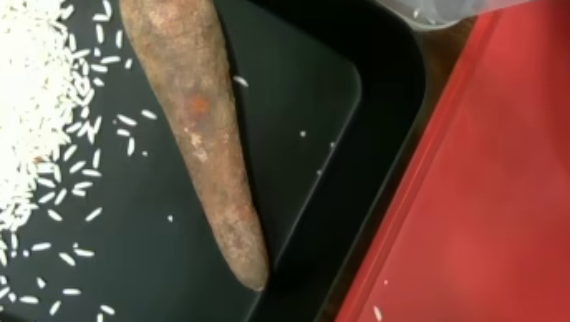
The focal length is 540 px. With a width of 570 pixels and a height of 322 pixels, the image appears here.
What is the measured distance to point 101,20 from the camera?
20.0 cm

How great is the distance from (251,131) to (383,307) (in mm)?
94

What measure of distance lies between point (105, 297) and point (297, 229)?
0.079m

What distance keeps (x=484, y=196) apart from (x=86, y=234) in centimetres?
16.8

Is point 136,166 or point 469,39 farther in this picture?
point 469,39

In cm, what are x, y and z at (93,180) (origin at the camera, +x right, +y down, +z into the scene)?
(-7.2, 0.7, 20.3)

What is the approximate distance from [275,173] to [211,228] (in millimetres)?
34

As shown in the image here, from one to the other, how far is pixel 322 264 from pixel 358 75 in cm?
7.9

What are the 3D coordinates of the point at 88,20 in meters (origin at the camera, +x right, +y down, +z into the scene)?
(-0.073, -0.052, 0.199)

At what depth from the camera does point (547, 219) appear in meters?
0.245

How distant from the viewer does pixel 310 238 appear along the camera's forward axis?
0.209 meters

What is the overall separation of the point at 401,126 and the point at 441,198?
58mm

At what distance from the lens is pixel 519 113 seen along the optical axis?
0.239 metres

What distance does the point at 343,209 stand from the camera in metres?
0.199

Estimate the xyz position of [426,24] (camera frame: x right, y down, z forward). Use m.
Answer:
(0.058, -0.056, 0.220)

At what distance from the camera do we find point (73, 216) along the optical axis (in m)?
0.202

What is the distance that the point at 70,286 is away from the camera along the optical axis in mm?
204

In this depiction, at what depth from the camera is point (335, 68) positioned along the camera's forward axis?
0.723ft

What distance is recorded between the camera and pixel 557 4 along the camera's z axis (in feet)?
0.790

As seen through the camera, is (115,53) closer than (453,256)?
Yes
